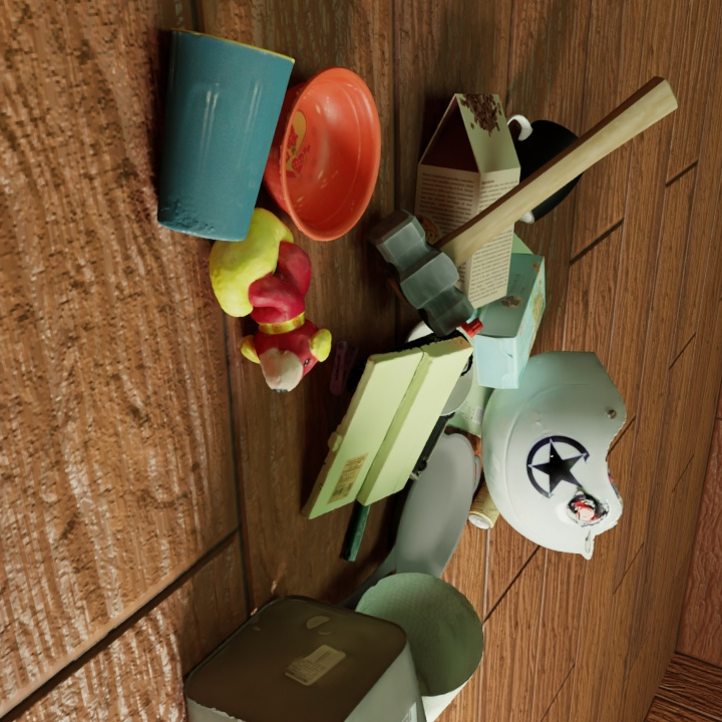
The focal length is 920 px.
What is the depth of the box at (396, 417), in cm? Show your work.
Edge pixels: (463, 338), (306, 517)
True size ≈ 22.2 cm
Size in the image = √((463 − 306)² + (517 − 338)²) = 238 px
Distance from the camera = focal length × true size ÷ size in the image = 920 × 22.2 ÷ 238 = 85.8 cm
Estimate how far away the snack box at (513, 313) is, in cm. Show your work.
Edge pixels: (528, 252), (492, 388)
True size ≈ 16.4 cm
Size in the image = √((528 − 492)² + (388 − 252)²) = 141 px
Distance from the camera = focal length × true size ÷ size in the image = 920 × 16.4 ÷ 141 = 107.0 cm
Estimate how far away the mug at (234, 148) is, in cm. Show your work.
Edge pixels: (234, 41), (186, 235)
True size ≈ 12.9 cm
Size in the image = √((234 − 186)² + (235 − 41)²) = 200 px
Distance from the camera = focal length × true size ÷ size in the image = 920 × 12.9 ÷ 200 = 59.3 cm
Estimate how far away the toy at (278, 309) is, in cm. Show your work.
Edge pixels: (253, 209), (324, 360)
True size ≈ 12.7 cm
Size in the image = √((324 − 253)² + (360 − 209)²) = 167 px
Distance from the camera = focal length × true size ÷ size in the image = 920 × 12.7 ÷ 167 = 70.0 cm
